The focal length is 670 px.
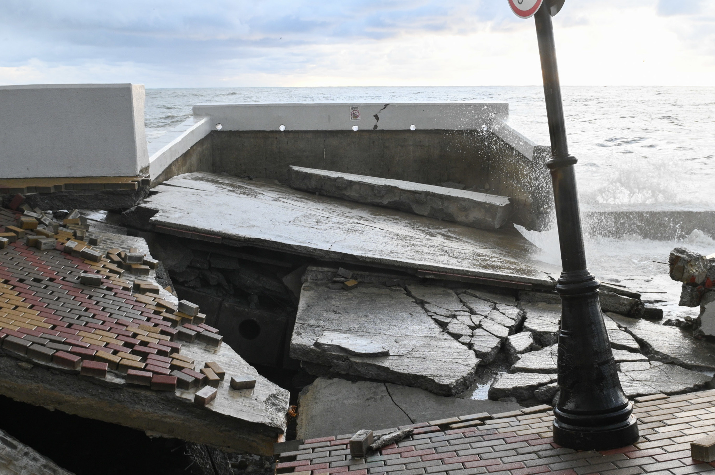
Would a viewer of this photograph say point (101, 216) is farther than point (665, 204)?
No

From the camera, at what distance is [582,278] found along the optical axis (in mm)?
3526

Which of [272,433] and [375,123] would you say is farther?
[375,123]

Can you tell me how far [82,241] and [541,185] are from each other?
20.6ft

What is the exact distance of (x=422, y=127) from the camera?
11645mm

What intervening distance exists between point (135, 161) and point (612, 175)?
1461cm

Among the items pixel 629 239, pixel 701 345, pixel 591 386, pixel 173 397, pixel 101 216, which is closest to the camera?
pixel 591 386

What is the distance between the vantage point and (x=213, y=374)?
4.47m

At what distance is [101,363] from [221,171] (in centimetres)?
792

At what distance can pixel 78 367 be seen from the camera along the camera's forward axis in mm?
4046

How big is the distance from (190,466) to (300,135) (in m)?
7.62

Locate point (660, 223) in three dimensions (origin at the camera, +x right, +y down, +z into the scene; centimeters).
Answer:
(619, -26, 1417)

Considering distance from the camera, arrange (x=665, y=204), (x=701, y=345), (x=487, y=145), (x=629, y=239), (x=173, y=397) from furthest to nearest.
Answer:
(x=665, y=204)
(x=629, y=239)
(x=487, y=145)
(x=701, y=345)
(x=173, y=397)

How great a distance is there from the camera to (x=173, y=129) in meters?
11.0

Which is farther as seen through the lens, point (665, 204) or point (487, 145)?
point (665, 204)

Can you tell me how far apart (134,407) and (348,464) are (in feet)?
5.00

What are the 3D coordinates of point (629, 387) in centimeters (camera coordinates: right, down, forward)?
(195, 109, 488)

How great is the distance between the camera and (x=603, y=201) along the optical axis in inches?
665

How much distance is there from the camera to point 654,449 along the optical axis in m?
3.23

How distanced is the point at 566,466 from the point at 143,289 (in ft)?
12.1

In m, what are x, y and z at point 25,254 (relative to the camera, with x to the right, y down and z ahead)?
(-2.86, 0.14, 5.62)

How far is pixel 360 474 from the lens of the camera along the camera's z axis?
132 inches

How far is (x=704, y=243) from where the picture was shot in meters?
14.3
